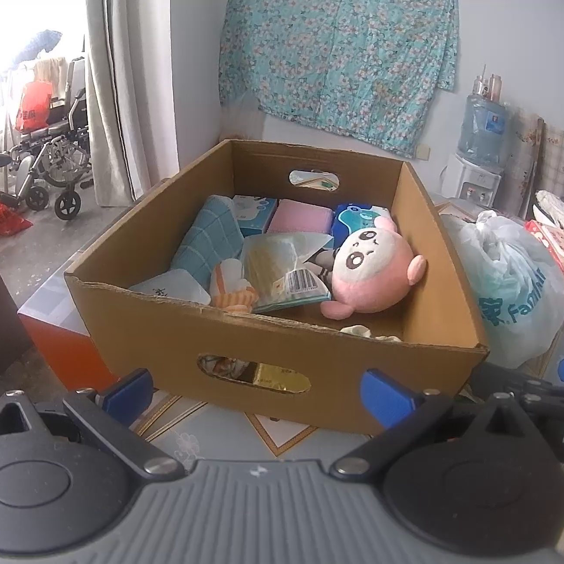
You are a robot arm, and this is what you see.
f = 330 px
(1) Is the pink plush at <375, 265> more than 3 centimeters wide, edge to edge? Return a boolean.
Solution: True
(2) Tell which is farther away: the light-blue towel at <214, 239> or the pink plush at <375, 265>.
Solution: light-blue towel
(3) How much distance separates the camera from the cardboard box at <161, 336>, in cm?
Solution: 20.9
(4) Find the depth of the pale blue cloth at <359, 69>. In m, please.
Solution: 1.465
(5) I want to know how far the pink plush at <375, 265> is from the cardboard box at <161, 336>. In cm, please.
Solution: 19.6
